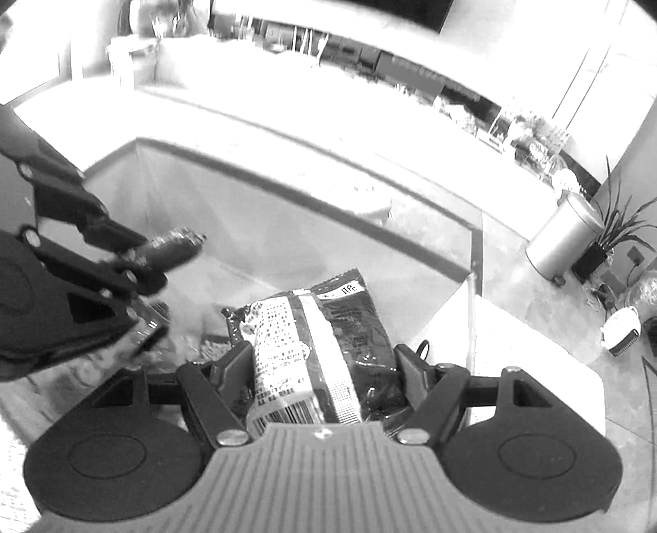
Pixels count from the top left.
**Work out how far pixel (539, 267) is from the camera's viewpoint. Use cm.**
118.3

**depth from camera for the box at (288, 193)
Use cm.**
19.3

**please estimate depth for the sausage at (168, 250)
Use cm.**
16.3

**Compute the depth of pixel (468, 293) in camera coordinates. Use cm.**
18.8

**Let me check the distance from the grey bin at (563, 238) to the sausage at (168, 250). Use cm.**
144.4

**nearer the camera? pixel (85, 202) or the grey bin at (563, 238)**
pixel (85, 202)

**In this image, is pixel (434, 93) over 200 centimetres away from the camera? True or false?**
false

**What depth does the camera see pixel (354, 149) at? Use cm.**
136.6

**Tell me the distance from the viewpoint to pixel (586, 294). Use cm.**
123.8

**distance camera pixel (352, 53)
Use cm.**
128.3

